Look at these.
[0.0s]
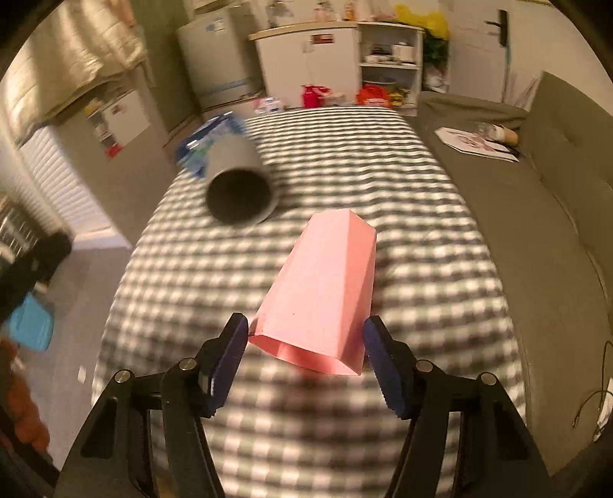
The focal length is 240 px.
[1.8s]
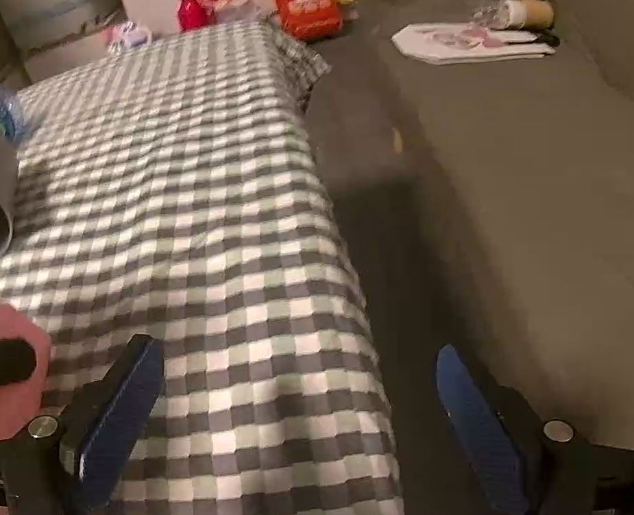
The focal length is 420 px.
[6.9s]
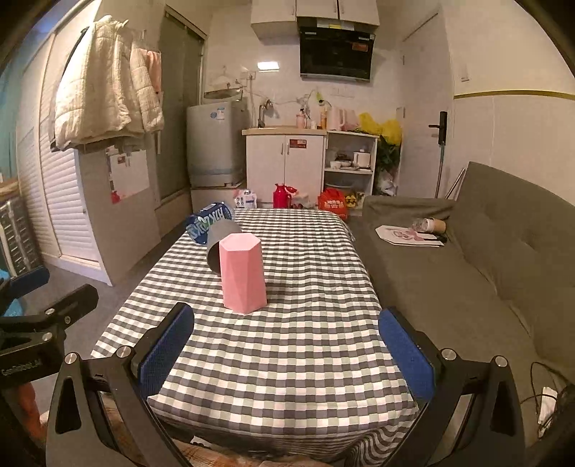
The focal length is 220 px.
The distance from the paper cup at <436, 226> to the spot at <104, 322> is 178.1 cm.
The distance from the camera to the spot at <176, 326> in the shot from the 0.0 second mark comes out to 17.7 cm.
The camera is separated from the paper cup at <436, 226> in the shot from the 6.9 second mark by 98.4 cm.
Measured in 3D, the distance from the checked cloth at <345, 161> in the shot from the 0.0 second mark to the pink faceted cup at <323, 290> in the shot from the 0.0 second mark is 22.6 cm.
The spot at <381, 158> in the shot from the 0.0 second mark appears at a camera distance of 28.1 cm.
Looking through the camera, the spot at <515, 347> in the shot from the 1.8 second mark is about 42.9 cm away.
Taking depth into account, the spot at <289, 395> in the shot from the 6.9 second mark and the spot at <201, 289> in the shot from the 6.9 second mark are 21.6 cm apart.
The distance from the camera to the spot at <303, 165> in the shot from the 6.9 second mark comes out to 189.5 cm.
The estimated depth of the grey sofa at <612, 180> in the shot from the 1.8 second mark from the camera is 49.8 cm.
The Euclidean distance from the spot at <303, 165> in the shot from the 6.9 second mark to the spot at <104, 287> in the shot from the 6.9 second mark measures 183.2 cm.
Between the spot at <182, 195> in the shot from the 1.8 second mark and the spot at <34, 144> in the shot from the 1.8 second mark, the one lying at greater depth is the spot at <34, 144> in the shot from the 1.8 second mark.
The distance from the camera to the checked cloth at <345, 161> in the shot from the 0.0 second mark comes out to 28.7 cm.
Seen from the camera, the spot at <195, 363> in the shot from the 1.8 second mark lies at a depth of 18.1 cm.
